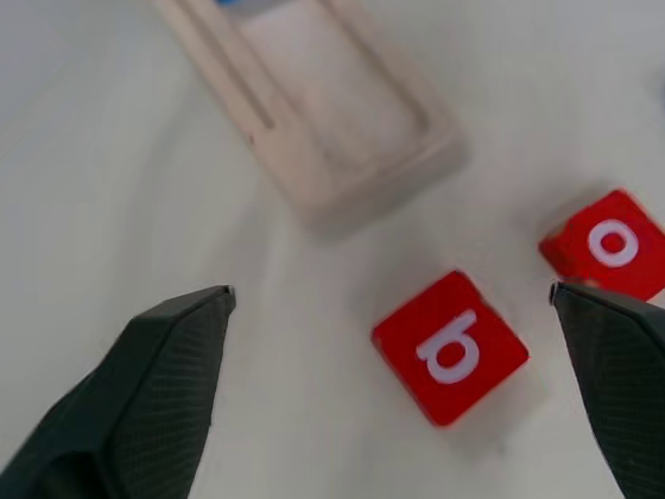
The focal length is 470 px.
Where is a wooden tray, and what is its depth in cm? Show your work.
Pixel: (336, 113)
Endpoints: (228, 111), (369, 17)
Span in pixels = √((369 − 228)² + (111 − 17)²) = 169 px
Real span ≈ 6.5 cm
Distance = focal length × real span / span in pixels = 470 × 6.5 / 169 = 18.1 cm
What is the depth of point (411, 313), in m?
0.14
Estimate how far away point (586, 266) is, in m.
0.14
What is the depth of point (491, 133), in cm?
16.8
